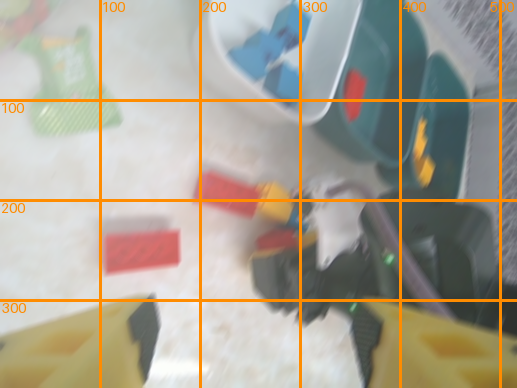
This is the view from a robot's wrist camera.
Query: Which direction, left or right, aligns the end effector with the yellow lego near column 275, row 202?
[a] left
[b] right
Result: b
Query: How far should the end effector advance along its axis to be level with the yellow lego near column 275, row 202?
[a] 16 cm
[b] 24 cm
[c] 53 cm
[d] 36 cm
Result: b
